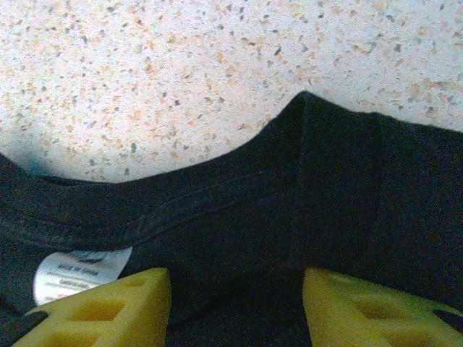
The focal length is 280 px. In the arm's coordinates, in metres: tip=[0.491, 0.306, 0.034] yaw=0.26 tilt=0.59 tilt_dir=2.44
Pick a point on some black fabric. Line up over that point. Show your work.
Black fabric: pixel (234, 252)
Where the gripper would land: (236, 281)
Error right in the picture: about 0.000 m
Error up in the picture: about 0.010 m
Picture right, in the arm's axes = (cos(yaw), sin(yaw)) = (cos(0.26), sin(0.26)) = (0.966, 0.257)
Picture up, in the arm's axes = (-sin(yaw), cos(yaw)) = (-0.257, 0.966)
Move = error right * picture right + error up * picture up = 0.000 * (0.966, 0.257) + 0.010 * (-0.257, 0.966) = (-0.003, 0.010) m
Target = tip + move = (0.491, 0.306) + (-0.003, 0.010) = (0.488, 0.316) m
Length of the move = sqrt((-0.003)^2 + 0.010^2) = 0.010 m
Lined up already (within 0.02 m)? 0.010 < 0.02, so yes
